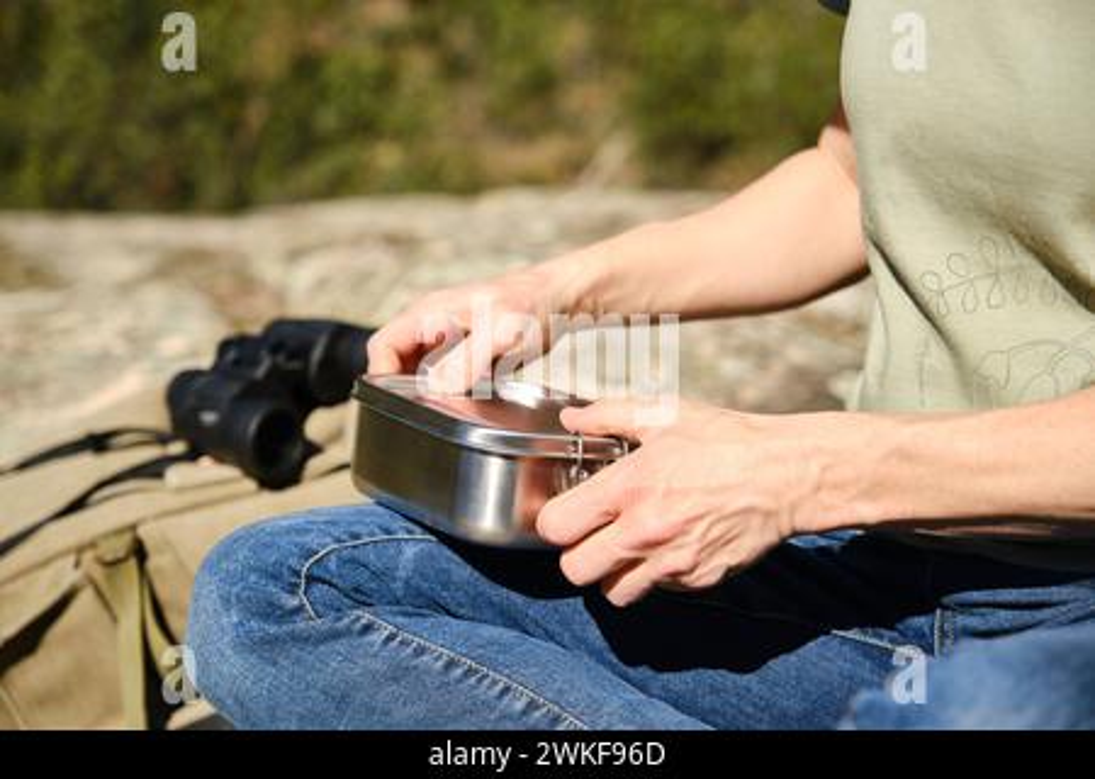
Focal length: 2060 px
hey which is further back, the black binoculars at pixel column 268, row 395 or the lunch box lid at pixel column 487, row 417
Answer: The black binoculars is more distant.
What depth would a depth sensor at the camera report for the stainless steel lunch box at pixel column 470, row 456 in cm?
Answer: 102.5 centimeters or so.
